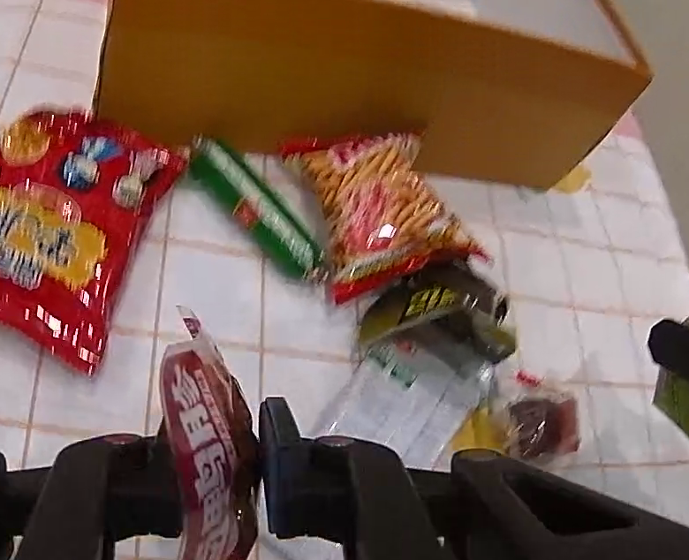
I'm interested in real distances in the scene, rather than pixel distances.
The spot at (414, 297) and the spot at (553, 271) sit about 133mm from each other.
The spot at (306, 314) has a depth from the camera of 312mm.
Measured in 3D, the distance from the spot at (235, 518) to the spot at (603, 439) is 284mm.
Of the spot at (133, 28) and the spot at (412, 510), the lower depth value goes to the spot at (412, 510).
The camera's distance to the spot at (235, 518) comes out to 123mm.
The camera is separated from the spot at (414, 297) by 302mm.
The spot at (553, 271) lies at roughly 392mm from the camera.
